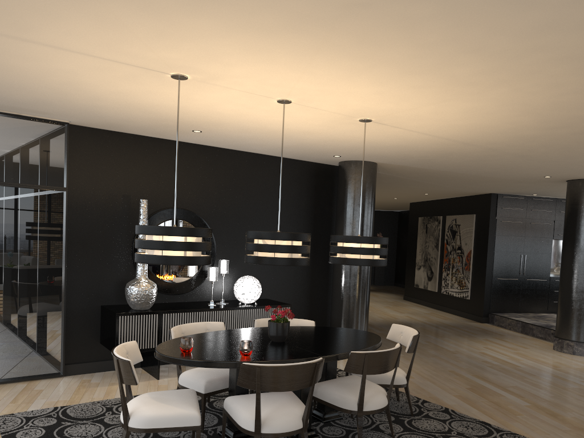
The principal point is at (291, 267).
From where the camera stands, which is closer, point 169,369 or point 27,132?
point 27,132

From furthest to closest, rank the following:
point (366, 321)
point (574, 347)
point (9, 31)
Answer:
1. point (574, 347)
2. point (366, 321)
3. point (9, 31)

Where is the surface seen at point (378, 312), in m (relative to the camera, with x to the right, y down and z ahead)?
(2.00, 1.03, 11.55)

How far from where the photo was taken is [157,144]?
5.94 meters

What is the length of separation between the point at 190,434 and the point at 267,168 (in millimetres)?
3899

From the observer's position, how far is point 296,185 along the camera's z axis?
715cm

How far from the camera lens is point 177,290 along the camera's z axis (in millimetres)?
6197

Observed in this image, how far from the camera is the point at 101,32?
2.82m

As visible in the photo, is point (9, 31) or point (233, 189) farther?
point (233, 189)

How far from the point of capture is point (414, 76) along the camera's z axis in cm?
331

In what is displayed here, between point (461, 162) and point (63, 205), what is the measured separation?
4.94m

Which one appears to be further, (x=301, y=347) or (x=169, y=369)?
(x=169, y=369)

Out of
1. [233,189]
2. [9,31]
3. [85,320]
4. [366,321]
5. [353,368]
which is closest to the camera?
[9,31]

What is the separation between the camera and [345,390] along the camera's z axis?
13.2ft

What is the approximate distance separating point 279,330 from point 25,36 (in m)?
2.64

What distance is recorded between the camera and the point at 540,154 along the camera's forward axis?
19.3 ft

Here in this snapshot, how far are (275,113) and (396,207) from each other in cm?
1232

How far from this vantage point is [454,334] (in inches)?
361

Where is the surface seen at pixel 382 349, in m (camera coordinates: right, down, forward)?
(1.37, 1.25, 7.64)

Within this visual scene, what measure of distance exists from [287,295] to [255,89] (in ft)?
12.6

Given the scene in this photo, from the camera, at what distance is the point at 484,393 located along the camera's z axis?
18.4 ft

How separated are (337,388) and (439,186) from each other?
672 cm

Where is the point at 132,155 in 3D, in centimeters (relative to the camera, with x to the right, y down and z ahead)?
(-184, -128, 578)
